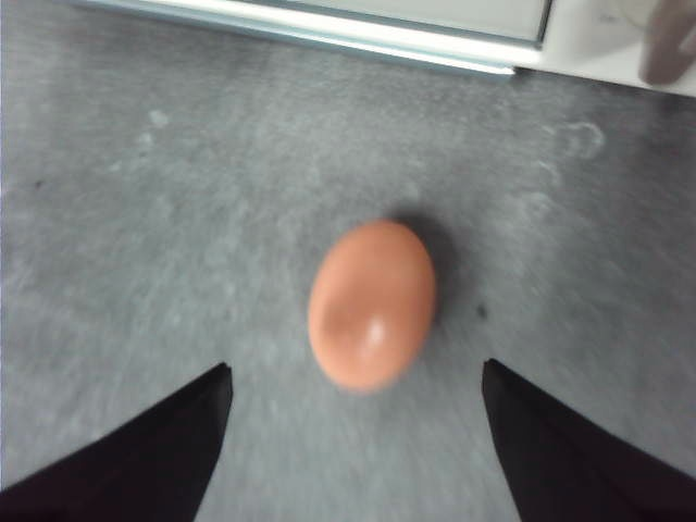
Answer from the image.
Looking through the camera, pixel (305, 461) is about 19 cm away.
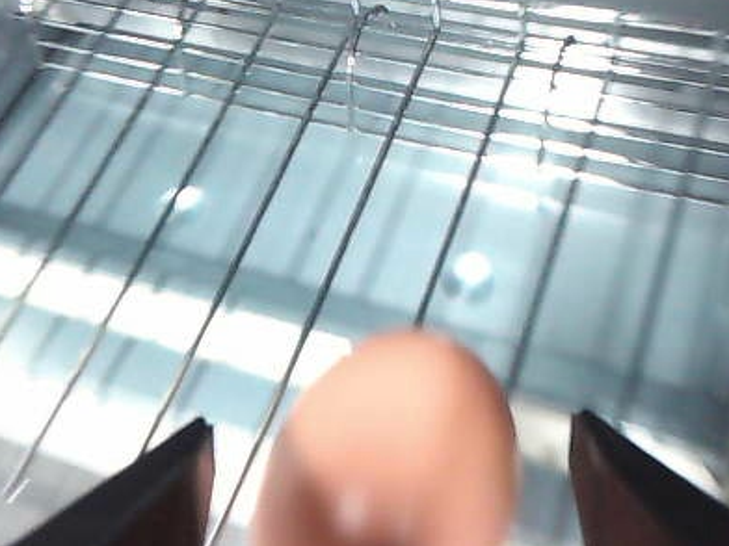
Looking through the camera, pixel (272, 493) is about 14 cm away.
